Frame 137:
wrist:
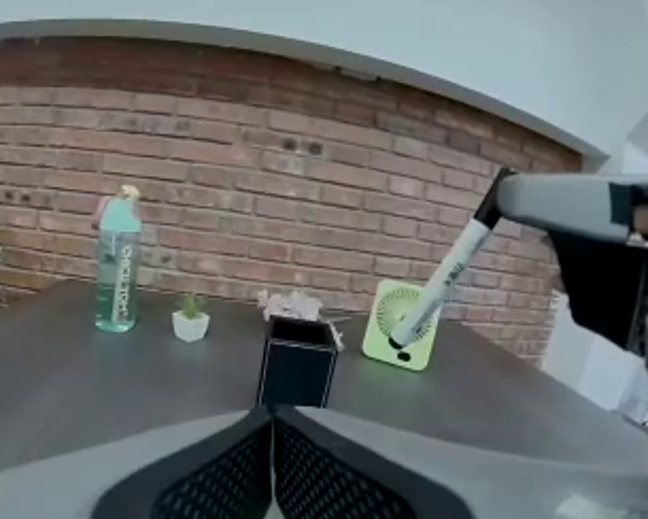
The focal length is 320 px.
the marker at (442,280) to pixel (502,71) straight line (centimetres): 94.3
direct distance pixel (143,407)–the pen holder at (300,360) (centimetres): 21.3
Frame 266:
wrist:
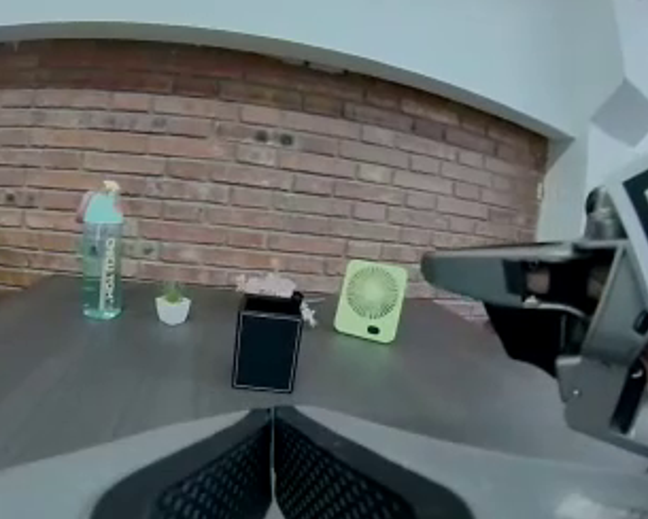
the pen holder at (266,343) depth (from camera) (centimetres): 42.6
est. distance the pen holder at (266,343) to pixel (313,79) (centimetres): 79.5
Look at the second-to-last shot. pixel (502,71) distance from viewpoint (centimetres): 81.5
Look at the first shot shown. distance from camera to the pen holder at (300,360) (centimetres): 37.9
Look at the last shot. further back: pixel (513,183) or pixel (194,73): pixel (513,183)
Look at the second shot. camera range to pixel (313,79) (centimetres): 87.8
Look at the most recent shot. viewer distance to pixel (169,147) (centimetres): 79.4
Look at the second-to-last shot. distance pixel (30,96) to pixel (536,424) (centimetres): 141.1
